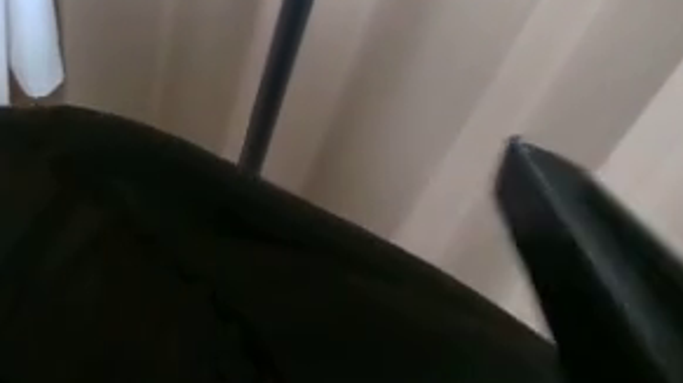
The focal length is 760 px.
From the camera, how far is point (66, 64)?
2.741ft

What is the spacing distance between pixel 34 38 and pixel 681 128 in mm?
658

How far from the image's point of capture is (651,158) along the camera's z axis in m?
0.843

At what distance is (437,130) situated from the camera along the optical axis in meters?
0.848

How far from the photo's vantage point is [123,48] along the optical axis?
81.8 centimetres

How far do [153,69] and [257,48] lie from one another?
0.427 feet

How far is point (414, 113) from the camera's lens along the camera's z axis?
0.838 m

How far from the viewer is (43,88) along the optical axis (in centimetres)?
80.3

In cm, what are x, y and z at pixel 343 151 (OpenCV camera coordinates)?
(0.0, -4.5, 89.5)

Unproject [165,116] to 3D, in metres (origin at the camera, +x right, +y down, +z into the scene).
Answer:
(-0.209, -0.088, 0.889)

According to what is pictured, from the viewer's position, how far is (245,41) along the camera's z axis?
2.583 ft

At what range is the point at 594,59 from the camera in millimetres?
765

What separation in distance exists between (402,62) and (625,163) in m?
0.259

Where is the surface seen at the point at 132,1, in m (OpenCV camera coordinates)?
(-0.217, -0.198, 0.773)

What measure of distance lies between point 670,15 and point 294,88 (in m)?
0.359

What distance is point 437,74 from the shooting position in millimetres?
800
